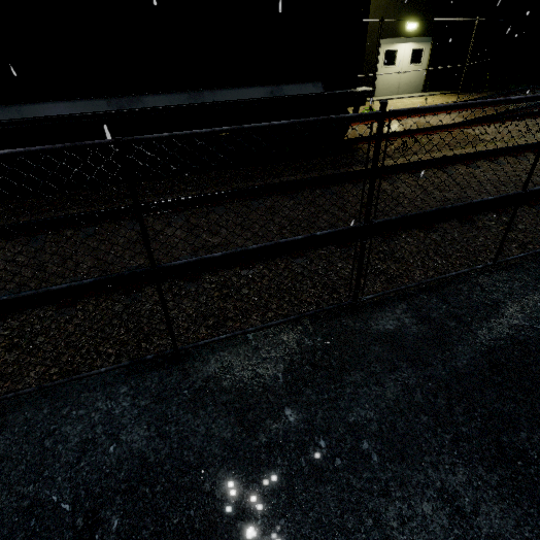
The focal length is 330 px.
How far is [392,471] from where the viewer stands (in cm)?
264

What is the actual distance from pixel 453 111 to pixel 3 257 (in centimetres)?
1415

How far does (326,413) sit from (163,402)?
145 centimetres

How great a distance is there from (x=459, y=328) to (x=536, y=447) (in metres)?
1.18

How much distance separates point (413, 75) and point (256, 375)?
18.8 metres

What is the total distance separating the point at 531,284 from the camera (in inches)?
164

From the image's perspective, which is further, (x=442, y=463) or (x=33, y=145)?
(x=33, y=145)

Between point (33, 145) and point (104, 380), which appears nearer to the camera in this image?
point (104, 380)

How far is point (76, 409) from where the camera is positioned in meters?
2.99

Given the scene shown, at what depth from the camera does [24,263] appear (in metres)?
4.67

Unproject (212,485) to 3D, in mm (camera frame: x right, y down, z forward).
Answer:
(-426, 1607, 2522)

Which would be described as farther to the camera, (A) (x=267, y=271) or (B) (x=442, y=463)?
(A) (x=267, y=271)

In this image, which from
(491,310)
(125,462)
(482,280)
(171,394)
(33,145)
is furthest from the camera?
(33,145)

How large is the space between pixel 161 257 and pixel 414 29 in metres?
17.6

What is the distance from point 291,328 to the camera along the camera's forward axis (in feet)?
12.1

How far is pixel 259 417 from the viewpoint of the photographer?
2857 millimetres

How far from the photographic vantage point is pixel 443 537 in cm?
241

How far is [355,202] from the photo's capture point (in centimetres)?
597

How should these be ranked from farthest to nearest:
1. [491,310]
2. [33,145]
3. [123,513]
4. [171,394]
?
1. [33,145]
2. [491,310]
3. [171,394]
4. [123,513]

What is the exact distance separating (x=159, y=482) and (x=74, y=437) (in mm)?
866

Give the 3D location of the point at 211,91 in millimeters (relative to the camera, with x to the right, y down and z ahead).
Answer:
(-1226, -3767, 6807)

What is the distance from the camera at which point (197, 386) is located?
312 cm

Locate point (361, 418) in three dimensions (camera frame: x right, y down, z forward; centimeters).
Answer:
(78, 126, 285)
